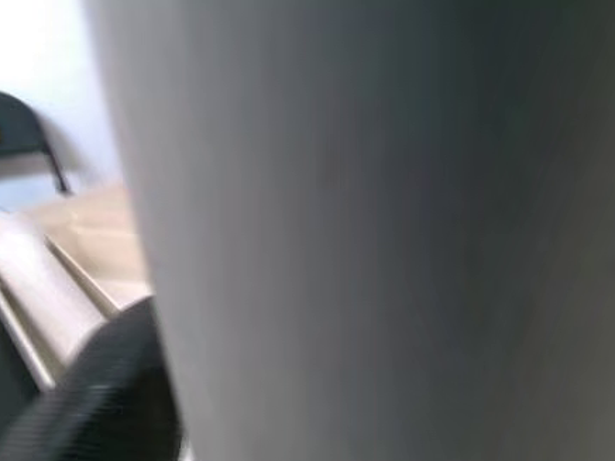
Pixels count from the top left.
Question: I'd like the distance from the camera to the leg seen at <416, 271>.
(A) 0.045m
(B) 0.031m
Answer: (A) 0.045m

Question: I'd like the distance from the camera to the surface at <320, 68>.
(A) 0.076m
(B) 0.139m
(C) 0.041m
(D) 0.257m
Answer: (C) 0.041m

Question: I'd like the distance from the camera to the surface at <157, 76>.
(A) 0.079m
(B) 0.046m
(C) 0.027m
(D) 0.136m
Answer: (B) 0.046m

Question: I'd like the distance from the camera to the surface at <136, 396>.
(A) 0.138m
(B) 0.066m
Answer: (B) 0.066m

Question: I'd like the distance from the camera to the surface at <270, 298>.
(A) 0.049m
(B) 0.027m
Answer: (A) 0.049m

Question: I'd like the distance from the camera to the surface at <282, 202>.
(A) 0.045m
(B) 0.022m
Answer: (A) 0.045m

